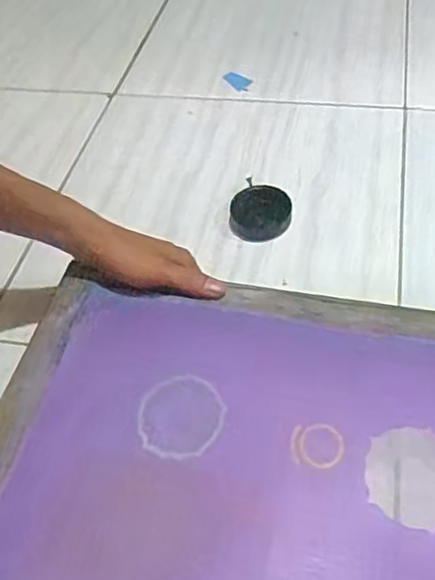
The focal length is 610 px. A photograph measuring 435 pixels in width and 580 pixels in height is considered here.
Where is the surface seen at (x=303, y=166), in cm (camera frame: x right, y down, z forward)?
(10.4, -14.9, 71.9)

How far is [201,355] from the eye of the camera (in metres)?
0.517

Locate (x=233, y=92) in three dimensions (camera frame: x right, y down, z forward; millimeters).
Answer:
(22, -272, 813)

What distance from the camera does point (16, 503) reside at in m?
0.467

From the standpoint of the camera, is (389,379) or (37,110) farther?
(37,110)

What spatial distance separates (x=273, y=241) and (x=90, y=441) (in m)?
0.277

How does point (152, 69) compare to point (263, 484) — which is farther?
point (152, 69)

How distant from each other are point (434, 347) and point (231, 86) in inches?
19.23

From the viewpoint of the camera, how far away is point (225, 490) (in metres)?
0.461

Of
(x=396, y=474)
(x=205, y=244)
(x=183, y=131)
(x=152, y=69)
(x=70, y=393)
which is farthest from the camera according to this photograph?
(x=152, y=69)

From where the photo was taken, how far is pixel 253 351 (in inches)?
20.36

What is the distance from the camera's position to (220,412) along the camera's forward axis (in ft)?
1.611

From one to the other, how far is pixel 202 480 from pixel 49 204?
25.4 centimetres

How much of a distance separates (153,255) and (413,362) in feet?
0.782

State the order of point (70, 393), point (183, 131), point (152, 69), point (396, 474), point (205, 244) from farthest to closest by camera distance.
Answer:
1. point (152, 69)
2. point (183, 131)
3. point (205, 244)
4. point (70, 393)
5. point (396, 474)

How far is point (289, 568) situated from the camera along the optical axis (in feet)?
1.403

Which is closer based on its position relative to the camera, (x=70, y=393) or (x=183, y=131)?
(x=70, y=393)

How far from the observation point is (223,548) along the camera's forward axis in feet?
1.440

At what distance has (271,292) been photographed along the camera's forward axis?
54.6 centimetres

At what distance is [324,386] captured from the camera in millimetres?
490

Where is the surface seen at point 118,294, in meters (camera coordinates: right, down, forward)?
(-0.088, 0.003, 0.555)

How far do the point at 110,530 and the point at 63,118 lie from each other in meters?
0.564

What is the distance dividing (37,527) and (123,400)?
102 millimetres
